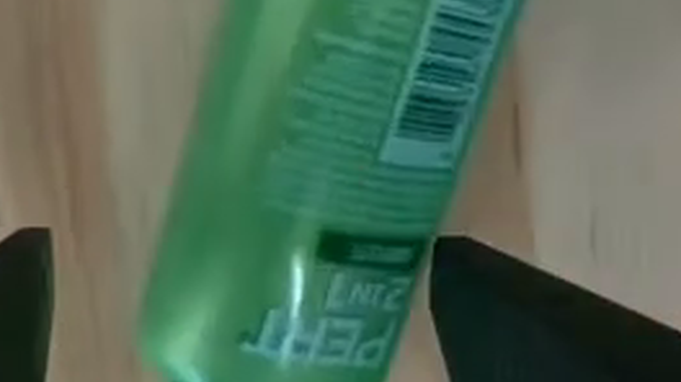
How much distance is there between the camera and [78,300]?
0.14m

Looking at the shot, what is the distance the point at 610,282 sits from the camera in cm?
17.7

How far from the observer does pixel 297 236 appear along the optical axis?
0.345ft

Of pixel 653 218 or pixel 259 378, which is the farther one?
pixel 653 218

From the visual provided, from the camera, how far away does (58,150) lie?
130mm

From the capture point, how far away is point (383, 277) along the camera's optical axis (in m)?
0.11

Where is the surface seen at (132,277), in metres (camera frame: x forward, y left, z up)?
(0.142, 0.036, -0.015)

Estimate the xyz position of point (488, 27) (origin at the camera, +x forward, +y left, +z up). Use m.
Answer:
(0.104, -0.017, 0.020)

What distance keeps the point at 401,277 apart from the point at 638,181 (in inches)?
3.00

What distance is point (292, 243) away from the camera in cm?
10.5

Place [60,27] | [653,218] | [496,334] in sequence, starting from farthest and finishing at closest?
[653,218]
[60,27]
[496,334]

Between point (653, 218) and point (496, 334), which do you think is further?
point (653, 218)

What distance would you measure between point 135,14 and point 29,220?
3.8cm

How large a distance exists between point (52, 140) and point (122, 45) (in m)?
0.02

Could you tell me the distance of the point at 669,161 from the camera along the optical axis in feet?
0.56

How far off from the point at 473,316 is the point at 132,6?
0.07m

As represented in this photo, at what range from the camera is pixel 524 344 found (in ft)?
0.30

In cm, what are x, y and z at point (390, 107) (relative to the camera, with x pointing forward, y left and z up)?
(10.2, -0.6, 1.0)

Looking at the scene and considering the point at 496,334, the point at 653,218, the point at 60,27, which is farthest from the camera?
the point at 653,218

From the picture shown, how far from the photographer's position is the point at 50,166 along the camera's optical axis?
0.429 feet

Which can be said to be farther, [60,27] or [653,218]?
[653,218]
